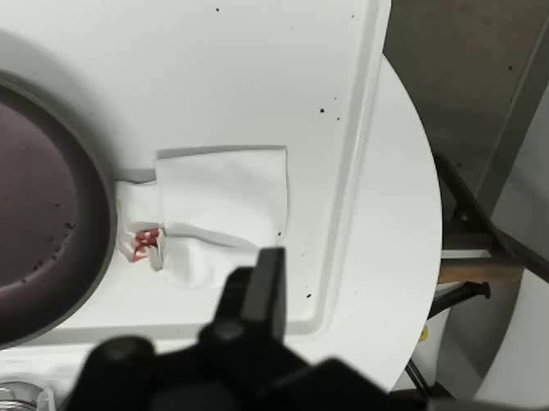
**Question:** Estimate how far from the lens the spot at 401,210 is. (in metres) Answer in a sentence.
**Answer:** It's roughly 0.722 m from the lens.

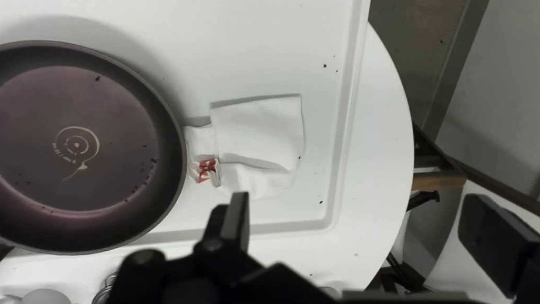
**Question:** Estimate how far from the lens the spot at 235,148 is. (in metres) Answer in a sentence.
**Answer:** It's roughly 0.609 m from the lens.

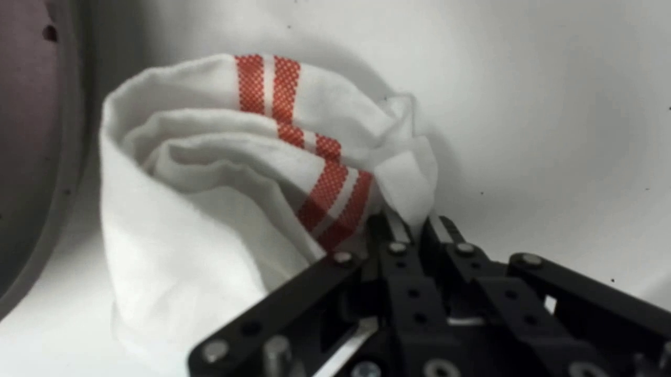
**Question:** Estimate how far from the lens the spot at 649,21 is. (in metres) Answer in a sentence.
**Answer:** It's roughly 0.160 m from the lens.

